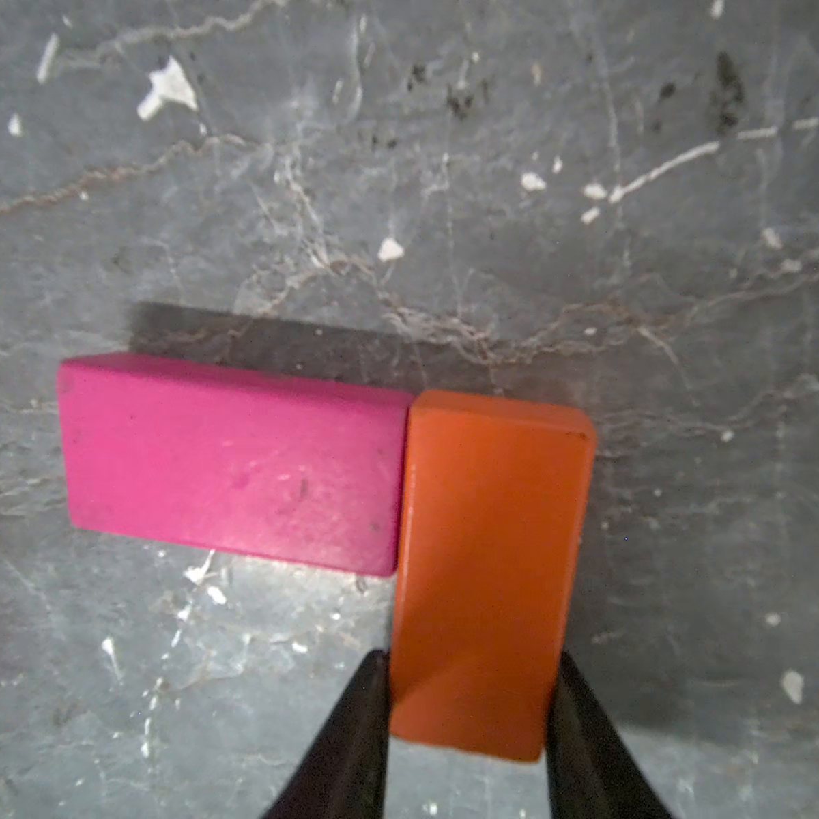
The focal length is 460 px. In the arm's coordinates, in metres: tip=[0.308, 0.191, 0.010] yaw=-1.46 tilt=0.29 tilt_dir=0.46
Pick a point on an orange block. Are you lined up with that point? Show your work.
Orange block: pixel (499, 456)
Going straight down, the gripper lands at: (476, 672)
Offset right in the picture: about 0.005 m
Offset up in the picture: about 0.048 m
Picture right, in the arm's axes = (cos(yaw), sin(yaw)) = (cos(-1.46), sin(-1.46)) = (0.111, -0.994)
Picture up, in the arm's axes = (-sin(yaw), cos(yaw)) = (0.994, 0.111)
Move = offset right * picture right + offset up * picture up = 0.005 * (0.111, -0.994) + 0.048 * (0.994, 0.111) = (0.048, 0.000) m
Target = tip + move = (0.308, 0.191) + (0.048, 0.000) = (0.356, 0.191) m
Distance to move = sqrt(0.048^2 + 0.000^2) = 0.048 m
Lined up (within 0.02 m)? 0.048 >= 0.02, so no
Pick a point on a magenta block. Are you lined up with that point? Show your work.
Magenta block: pixel (226, 458)
Going straight down, the gripper lands at: (476, 672)
Offset right in the picture: about -0.041 m
Offset up in the picture: about 0.045 m
Picture right, in the arm's axes = (cos(yaw), sin(yaw)) = (cos(-1.46), sin(-1.46)) = (0.111, -0.994)
Picture up, in the arm's axes = (-sin(yaw), cos(yaw)) = (0.994, 0.111)
Move = offset right * picture right + offset up * picture up = -0.041 * (0.111, -0.994) + 0.045 * (0.994, 0.111) = (0.040, 0.046) m
Target = tip + move = (0.308, 0.191) + (0.040, 0.046) = (0.348, 0.237) m
Distance to move = sqrt(0.040^2 + 0.046^2) = 0.061 m
Lined up (within 0.02 m)? 0.061 >= 0.02, so no
